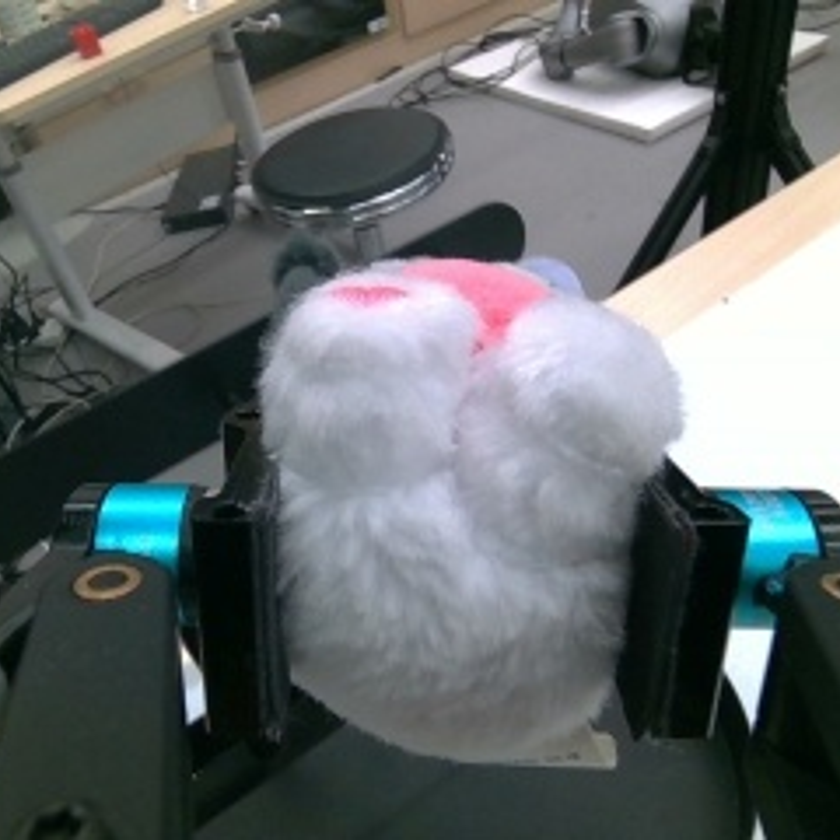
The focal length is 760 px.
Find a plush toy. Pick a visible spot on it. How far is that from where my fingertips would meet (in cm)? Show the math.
Where the fingertips would meet: pixel (425, 469), depth ≈ 11.4 cm
Plush toy: pixel (470, 397), depth ≈ 8.3 cm
Ahead = object depth - fingertip depth = 8.3 - 11.4 = -3.1 cm
Right of the fingertips ≈ 0.2 cm
Down from the fingertips ≈ -1.0 cm
Total distance = √(ahead² + right² + down²) = √((-3.1)² + 0.2² + (-1.0)²) = 3.3 cm
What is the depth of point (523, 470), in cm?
7.9
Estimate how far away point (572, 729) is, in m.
0.084
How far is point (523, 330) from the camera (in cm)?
8.4
